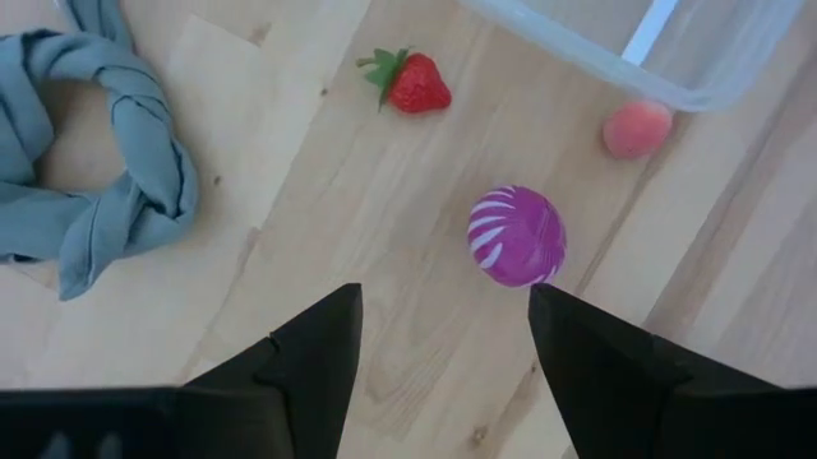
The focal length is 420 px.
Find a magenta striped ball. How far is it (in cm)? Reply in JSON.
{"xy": [516, 236], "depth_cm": 20.3}
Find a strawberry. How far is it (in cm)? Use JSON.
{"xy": [411, 83], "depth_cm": 21.6}
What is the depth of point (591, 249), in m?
0.247
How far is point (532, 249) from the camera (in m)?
0.203
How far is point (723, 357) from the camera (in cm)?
25.1
